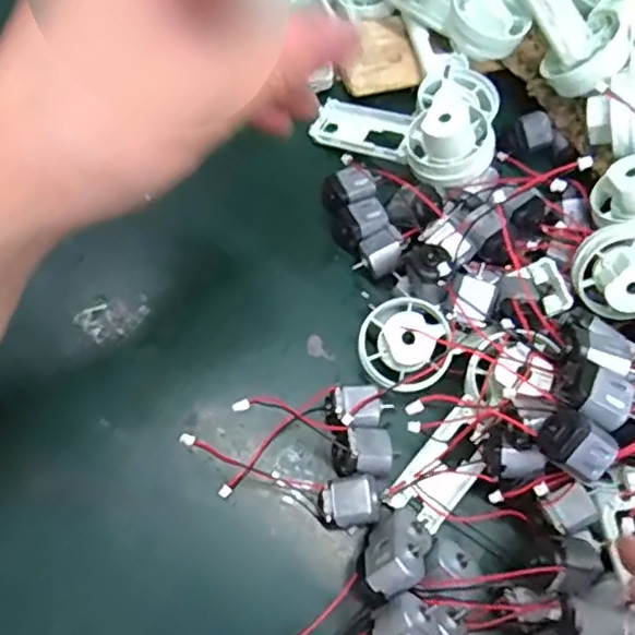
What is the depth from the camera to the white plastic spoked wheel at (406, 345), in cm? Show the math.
Edge pixels: (357, 348), (454, 348)
Real size across the line of sight ≈ 4.1 cm
Size in pixels = 454 − 357 = 97 px
Focal length ≈ 660 px
Distance from the camera = focal length × real size ÷ size in pixels = 660 × 4.1 ÷ 97 = 27.9 cm
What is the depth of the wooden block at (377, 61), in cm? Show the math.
Edge pixels: (382, 19), (382, 92)
Real size across the line of sight ≈ 3.9 cm
Size in pixels = 92 − 19 = 73 px
Distance from the camera = focal length × real size ÷ size in pixels = 660 × 3.9 ÷ 73 = 35.3 cm
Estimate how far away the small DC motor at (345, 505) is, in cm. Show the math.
Edge pixels: (317, 502), (380, 502)
Real size across the line of sight ≈ 2.6 cm
Size in pixels = 380 − 317 = 63 px
Distance from the camera = focal length × real size ÷ size in pixels = 660 × 2.6 ÷ 63 = 27.2 cm
